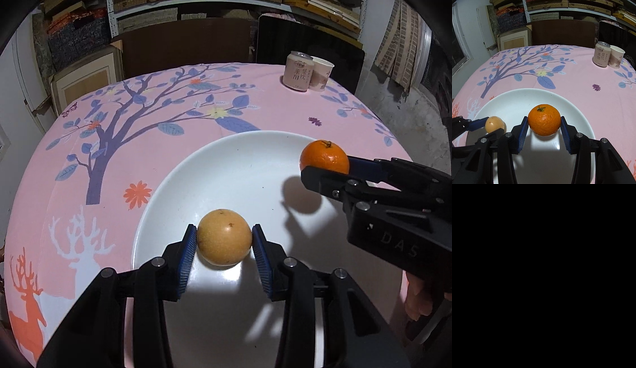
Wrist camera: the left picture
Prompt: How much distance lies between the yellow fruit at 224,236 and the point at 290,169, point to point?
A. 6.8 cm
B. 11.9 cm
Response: B. 11.9 cm

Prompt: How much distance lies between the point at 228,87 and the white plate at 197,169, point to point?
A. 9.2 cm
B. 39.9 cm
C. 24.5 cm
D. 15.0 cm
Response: C. 24.5 cm

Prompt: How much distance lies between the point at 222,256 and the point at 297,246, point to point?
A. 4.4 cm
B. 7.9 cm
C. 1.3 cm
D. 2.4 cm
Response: B. 7.9 cm

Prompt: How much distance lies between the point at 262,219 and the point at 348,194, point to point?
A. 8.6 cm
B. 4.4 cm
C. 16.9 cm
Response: A. 8.6 cm

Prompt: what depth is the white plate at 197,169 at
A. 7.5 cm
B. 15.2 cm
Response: B. 15.2 cm

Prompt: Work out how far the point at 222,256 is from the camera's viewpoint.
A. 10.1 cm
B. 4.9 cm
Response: A. 10.1 cm

